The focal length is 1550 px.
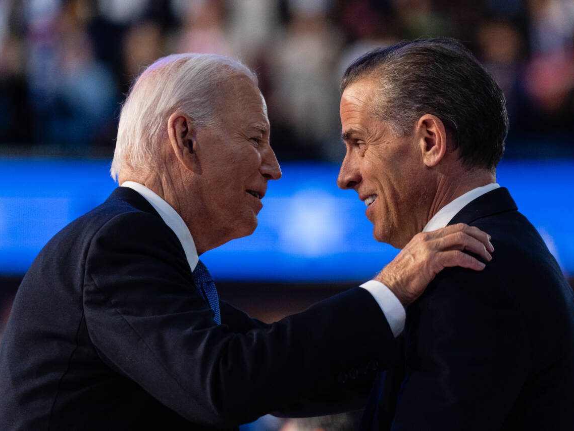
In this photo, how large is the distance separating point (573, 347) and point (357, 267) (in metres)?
9.75

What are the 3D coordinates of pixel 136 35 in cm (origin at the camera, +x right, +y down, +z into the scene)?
(-154, -184, 1582)

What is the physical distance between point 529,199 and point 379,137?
9.02m

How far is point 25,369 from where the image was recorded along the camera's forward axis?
13.5 feet

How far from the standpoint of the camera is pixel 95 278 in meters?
3.91

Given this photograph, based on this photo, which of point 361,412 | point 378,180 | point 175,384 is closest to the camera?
point 175,384

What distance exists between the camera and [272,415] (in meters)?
5.11

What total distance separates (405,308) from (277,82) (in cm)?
1151

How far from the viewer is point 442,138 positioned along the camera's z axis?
4280mm

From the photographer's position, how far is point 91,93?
15.4m

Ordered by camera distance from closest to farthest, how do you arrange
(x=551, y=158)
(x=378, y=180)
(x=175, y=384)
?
(x=175, y=384), (x=378, y=180), (x=551, y=158)

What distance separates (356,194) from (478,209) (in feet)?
31.2

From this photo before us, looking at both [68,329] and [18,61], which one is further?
[18,61]

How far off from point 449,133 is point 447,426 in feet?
3.44

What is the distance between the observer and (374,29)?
15.7 meters

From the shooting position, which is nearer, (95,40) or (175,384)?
(175,384)

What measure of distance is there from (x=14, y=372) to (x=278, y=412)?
118cm

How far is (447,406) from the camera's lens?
139 inches

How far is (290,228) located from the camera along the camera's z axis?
44.7 ft

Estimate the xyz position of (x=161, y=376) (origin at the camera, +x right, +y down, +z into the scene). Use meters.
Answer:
(-0.30, 0.39, 3.72)

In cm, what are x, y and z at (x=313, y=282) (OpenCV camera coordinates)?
(23, 60, 1382)

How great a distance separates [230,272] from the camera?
13704mm

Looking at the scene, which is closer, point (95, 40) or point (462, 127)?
point (462, 127)
